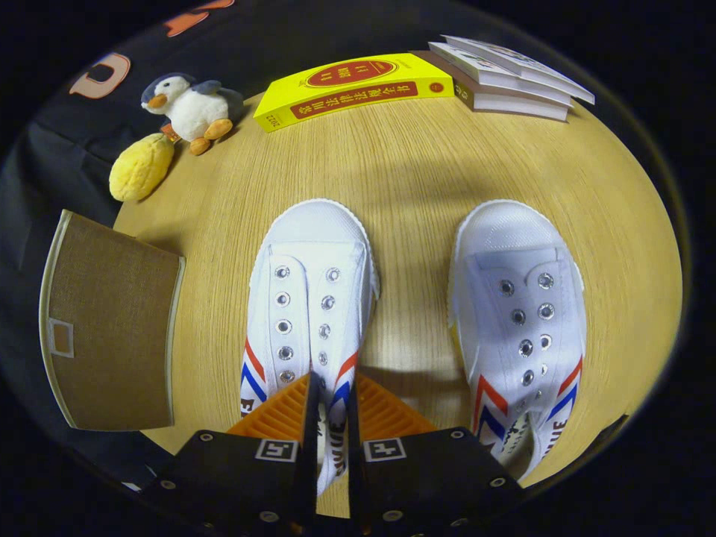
From the wooden table at 412,171 to the yellow plush toy at 142,168 it is 46 cm.
When the yellow plush toy at 142,168 and the wooden table at 412,171 are compared by camera distance, the farther is the yellow plush toy.
The distance between the lens and point 129,330 is 16 cm.
Relative to the camera, point 418,405 sits at a depth of 13 cm.
Point 250,120 appears at a camera distance of 32 cm.
Of point 390,350 and point 350,118, the one in front from the camera's view is point 390,350.
Of point 205,242 and point 361,180, the lower depth value goes to point 361,180.
